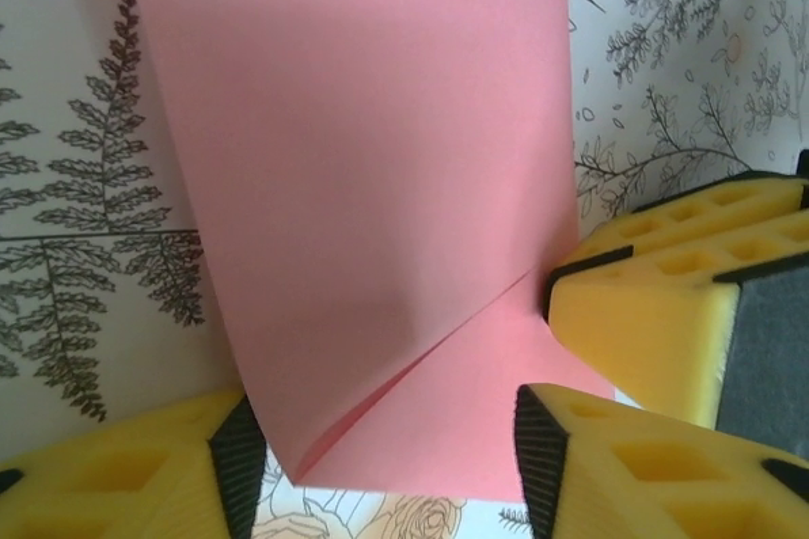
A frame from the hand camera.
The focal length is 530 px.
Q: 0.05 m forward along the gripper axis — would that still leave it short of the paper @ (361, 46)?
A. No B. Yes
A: A.
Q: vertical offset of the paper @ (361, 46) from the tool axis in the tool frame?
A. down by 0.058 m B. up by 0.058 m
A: B.
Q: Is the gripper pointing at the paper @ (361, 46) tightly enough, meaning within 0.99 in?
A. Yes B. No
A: B.
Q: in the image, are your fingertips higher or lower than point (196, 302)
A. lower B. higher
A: A.
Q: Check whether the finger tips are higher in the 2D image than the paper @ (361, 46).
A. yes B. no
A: B.
